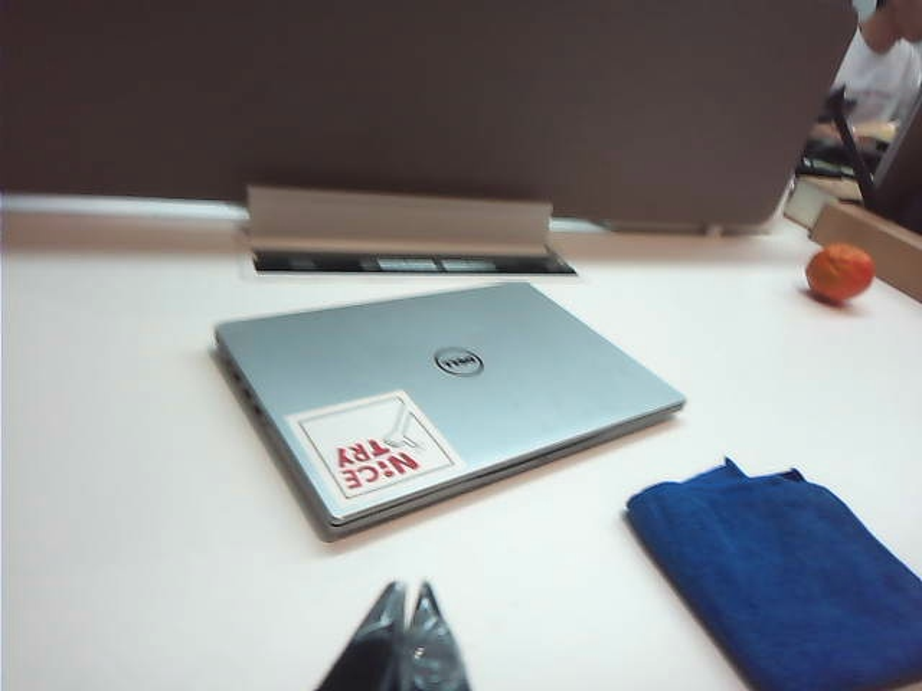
If you cut the photo vertically between the blue rag and the laptop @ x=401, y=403, would the laptop be on the right-hand piece?
[A] yes [B] no
[B] no
Which horizontal direction in the camera image points from the blue rag toward the laptop: right or left?
[A] right [B] left
[B] left
